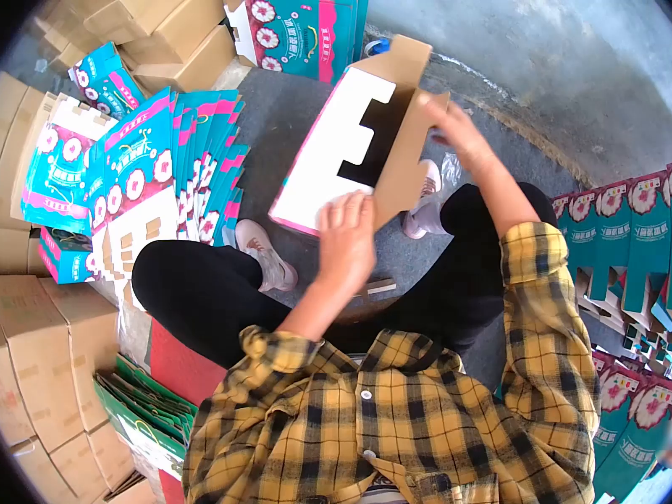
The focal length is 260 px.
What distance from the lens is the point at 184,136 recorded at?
0.588 m

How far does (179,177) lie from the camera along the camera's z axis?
0.589 m

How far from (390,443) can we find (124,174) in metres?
0.911

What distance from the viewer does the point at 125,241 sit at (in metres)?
0.588

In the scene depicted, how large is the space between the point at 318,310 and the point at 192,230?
48.3 centimetres

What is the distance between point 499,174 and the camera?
0.827 feet

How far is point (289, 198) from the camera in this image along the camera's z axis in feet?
1.265

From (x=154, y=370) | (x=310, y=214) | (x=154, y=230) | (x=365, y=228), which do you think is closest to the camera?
(x=365, y=228)

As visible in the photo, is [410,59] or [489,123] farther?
[489,123]

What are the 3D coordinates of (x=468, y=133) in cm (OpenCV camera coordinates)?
(16.2, -14.8, 26.5)

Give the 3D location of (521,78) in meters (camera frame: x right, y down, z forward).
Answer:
(0.561, -0.539, 0.497)

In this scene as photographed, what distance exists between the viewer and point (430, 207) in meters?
0.569

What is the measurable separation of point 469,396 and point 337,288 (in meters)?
0.212

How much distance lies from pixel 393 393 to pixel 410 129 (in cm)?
36.4

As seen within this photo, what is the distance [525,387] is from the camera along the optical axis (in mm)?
189

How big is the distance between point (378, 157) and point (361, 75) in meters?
0.181

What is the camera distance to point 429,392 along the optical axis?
0.237 m

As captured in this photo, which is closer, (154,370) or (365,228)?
(365,228)

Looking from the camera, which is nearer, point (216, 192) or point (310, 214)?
point (310, 214)

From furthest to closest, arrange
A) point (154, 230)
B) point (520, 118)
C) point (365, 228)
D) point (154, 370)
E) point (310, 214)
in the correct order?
point (154, 370) → point (520, 118) → point (154, 230) → point (310, 214) → point (365, 228)

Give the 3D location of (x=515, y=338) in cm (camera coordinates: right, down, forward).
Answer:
(20.0, 9.8, 22.6)

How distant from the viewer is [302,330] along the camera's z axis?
0.318m

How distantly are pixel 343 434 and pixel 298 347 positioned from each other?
0.126 meters
